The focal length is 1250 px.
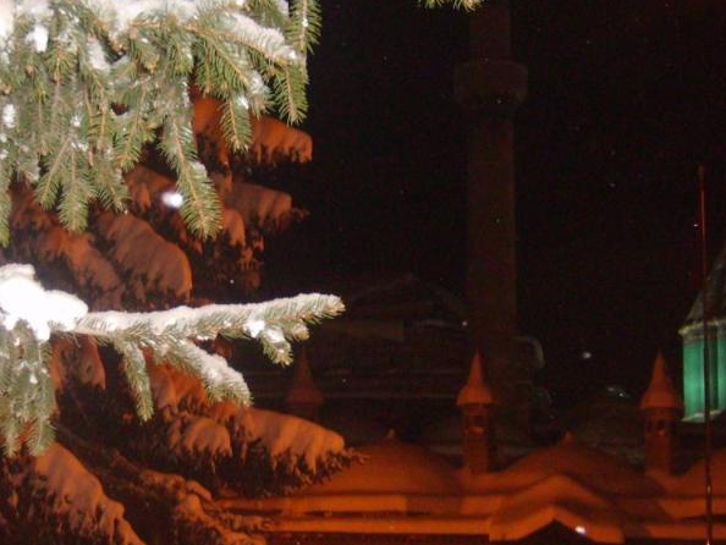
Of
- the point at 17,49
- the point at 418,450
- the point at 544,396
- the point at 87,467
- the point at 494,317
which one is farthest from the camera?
the point at 544,396

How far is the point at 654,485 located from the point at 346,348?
11.1 meters

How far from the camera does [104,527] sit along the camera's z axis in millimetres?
7784

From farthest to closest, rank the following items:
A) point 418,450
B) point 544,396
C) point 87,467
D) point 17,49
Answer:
1. point 544,396
2. point 418,450
3. point 87,467
4. point 17,49

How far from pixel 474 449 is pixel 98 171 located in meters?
19.2

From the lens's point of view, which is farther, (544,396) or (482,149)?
(544,396)

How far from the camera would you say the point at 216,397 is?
2.45 meters

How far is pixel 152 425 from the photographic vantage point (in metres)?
8.63

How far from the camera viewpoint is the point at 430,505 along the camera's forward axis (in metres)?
19.4

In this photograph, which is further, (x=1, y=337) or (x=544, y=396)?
(x=544, y=396)

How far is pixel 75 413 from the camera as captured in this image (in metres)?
8.78

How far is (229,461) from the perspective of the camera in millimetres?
8910

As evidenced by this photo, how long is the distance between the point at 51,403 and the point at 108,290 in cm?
581

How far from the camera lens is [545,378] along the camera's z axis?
133 ft

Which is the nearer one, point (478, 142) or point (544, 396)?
point (478, 142)

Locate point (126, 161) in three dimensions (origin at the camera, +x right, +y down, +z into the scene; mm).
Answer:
(-459, -214, 2410)

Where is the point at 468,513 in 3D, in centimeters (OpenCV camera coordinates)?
(163, 373, 1931)

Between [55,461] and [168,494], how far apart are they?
133 centimetres

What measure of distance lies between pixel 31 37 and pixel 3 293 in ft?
1.51

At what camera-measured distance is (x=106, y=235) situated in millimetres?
8361

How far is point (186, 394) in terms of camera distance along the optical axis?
29.4ft

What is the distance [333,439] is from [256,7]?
7115mm

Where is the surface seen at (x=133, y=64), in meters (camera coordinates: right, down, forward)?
(-0.44, -0.40, 2.38)
